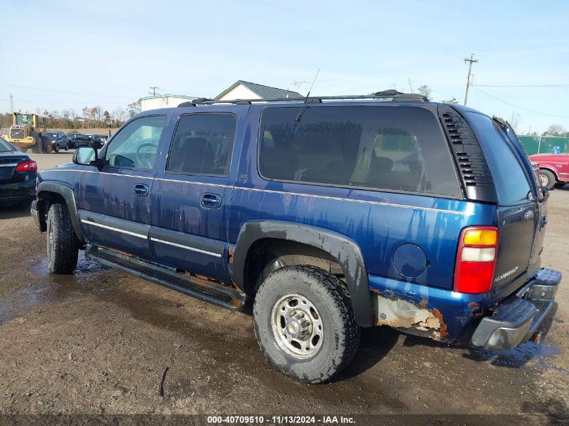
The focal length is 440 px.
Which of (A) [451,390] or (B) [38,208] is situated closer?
(A) [451,390]

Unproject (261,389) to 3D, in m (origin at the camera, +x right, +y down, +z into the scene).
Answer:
(-0.15, 1.17, 2.91)

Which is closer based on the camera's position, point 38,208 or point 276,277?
point 276,277

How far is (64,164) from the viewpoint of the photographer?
4.99 m

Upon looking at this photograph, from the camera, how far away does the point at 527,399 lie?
292cm

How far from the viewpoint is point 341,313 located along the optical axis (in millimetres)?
2789

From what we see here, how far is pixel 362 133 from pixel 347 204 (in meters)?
0.50

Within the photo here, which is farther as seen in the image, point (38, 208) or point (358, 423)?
point (38, 208)

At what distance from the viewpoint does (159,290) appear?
188 inches

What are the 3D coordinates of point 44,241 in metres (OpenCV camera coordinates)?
(-3.59, 0.43, 6.60)

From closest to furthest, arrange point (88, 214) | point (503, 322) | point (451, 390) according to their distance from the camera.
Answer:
point (503, 322) < point (451, 390) < point (88, 214)

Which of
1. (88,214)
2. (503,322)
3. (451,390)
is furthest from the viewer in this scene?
(88,214)

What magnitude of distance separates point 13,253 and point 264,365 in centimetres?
444

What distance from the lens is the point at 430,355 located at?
11.6ft

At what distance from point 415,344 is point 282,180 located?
184cm

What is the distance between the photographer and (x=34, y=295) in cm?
445

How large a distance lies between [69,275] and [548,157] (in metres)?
15.5

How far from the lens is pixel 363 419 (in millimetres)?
2645

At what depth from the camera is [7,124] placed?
62.3 meters

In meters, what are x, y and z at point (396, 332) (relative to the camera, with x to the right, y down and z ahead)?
(1.00, 1.07, 3.93)

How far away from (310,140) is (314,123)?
5.1 inches

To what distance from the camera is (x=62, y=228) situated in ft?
16.0

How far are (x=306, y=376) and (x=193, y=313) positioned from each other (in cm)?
159
